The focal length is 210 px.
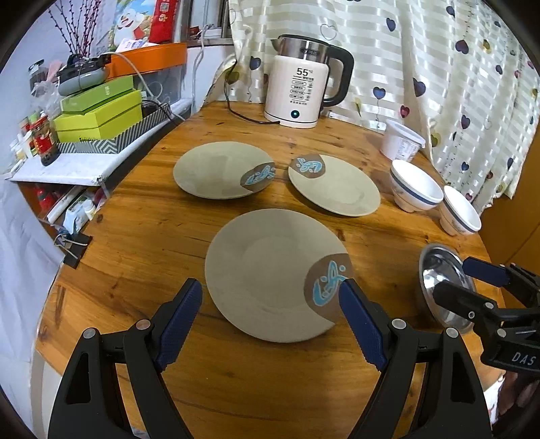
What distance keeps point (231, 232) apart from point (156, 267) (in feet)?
0.294

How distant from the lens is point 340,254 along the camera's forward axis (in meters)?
0.216

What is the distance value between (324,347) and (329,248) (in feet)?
0.351

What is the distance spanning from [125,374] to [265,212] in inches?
9.05

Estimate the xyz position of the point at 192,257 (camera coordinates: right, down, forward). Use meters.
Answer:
(-0.080, 0.033, 0.205)

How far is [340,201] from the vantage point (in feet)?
0.924

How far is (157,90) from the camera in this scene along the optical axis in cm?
44.6

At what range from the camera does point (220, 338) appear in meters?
0.157

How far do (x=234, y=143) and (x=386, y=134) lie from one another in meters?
0.375

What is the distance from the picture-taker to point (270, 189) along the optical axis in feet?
0.959

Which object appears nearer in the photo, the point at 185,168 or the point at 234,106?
the point at 185,168

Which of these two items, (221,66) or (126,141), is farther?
(221,66)

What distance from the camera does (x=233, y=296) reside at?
175 millimetres

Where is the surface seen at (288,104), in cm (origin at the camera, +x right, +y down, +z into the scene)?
(4.7, -28.5, 42.8)

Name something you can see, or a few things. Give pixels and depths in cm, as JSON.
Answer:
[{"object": "steel bowl", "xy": [435, 270], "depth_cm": 21.1}]

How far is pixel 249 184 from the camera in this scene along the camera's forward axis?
271 millimetres

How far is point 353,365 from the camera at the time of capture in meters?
0.148

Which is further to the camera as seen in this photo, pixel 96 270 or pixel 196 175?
pixel 196 175
